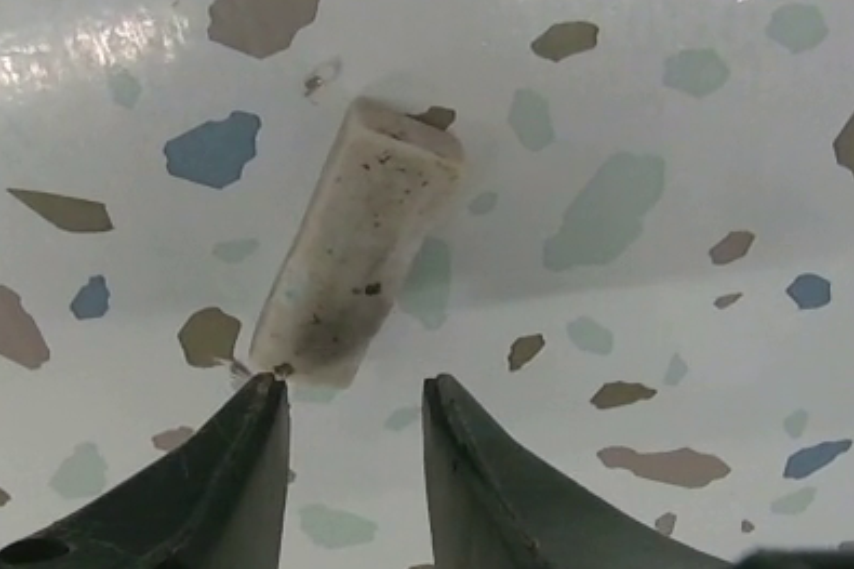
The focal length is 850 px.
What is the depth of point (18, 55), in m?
0.138
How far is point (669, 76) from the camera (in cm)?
13.9
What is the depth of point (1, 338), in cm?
17.3
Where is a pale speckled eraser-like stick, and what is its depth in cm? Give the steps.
Pixel: (390, 180)
Opposite edges: (300, 228), (405, 274)
Size in the image = √((405 - 300)² + (274 - 228)²) = 115 px
True size ≈ 2.0 cm
Depth = focal length × true size / size in the image = 850 × 2.0 / 115 = 14.8 cm
